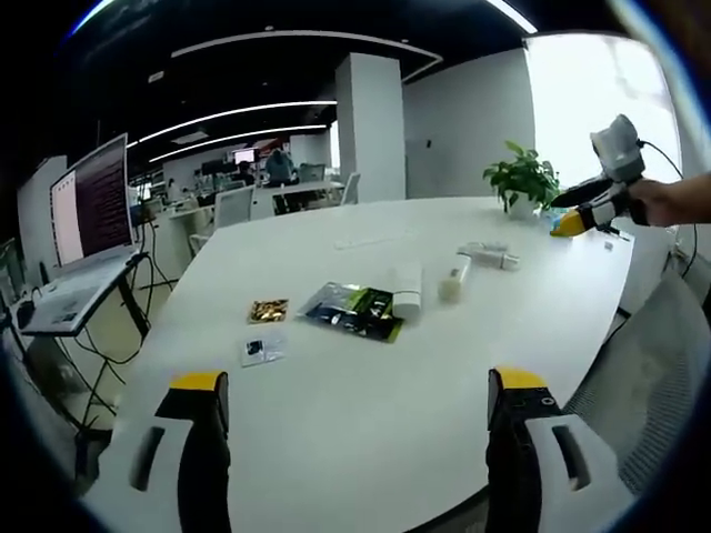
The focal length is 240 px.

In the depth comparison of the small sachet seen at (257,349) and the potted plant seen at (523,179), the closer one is the small sachet.
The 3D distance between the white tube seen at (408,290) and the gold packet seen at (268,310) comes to 0.231 metres.
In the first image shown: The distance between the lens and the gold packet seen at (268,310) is 0.369 metres.
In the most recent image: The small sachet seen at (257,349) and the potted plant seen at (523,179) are 1.103 metres apart.
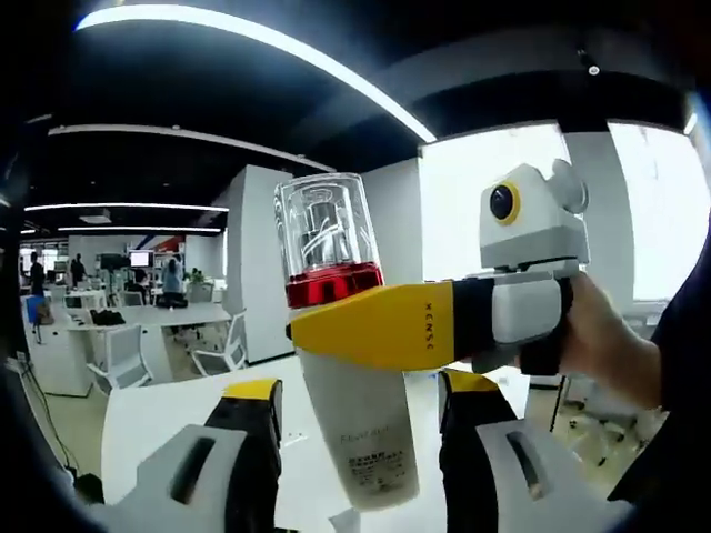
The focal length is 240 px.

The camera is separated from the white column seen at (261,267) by 2.861 metres.
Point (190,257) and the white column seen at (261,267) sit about 3.453 metres from each other.
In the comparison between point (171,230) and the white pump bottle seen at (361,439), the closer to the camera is the white pump bottle seen at (361,439).
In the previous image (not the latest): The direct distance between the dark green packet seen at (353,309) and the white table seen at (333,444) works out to 0.216 metres.
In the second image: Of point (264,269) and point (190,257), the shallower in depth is point (264,269).
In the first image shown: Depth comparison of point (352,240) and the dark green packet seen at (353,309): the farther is point (352,240).
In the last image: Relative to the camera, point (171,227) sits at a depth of 4.303 metres.
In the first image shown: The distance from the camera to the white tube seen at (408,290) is 0.353 metres.
